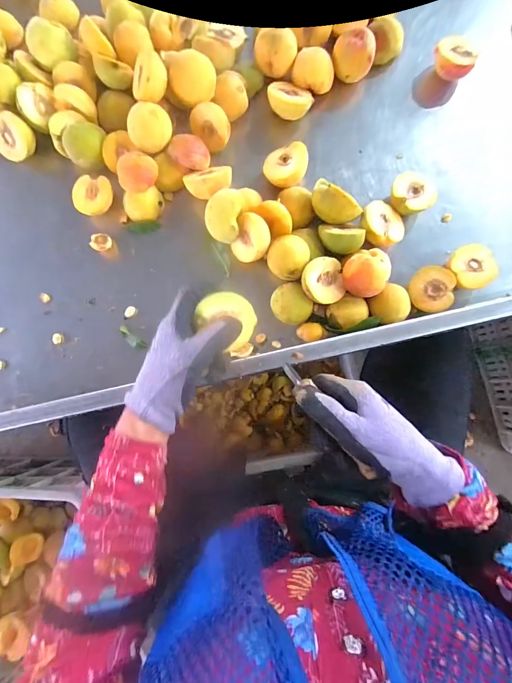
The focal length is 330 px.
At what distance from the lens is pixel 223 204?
1.347 ft

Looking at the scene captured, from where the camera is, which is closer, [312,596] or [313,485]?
[312,596]

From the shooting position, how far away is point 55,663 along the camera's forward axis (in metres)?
0.235

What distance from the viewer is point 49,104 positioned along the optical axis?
467mm

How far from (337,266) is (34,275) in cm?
41.9

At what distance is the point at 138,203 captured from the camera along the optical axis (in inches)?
17.87

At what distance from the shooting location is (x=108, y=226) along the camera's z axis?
479 millimetres

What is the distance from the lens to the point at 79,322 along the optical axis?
0.461 meters

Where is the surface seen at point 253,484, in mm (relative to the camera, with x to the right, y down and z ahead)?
(-5, 255, 583)

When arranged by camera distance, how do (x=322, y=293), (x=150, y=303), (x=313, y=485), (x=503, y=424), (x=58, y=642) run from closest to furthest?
(x=58, y=642) < (x=322, y=293) < (x=150, y=303) < (x=313, y=485) < (x=503, y=424)

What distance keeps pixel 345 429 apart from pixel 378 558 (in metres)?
0.096

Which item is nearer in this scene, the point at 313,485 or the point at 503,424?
the point at 313,485

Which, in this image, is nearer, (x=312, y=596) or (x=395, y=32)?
(x=312, y=596)

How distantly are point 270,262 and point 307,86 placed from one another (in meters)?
0.274

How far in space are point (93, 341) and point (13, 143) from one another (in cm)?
30.3

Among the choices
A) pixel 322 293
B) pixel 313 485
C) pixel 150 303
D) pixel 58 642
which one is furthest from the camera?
pixel 313 485

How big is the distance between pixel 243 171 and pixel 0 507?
73.2cm

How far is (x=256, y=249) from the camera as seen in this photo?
0.428 m

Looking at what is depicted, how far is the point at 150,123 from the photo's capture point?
424 mm

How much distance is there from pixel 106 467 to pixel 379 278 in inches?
14.02

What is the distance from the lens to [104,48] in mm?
452

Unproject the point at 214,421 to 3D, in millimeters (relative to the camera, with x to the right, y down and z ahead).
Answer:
(-80, 154, 635)

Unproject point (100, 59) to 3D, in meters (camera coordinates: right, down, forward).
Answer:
(-0.211, -0.381, 0.444)
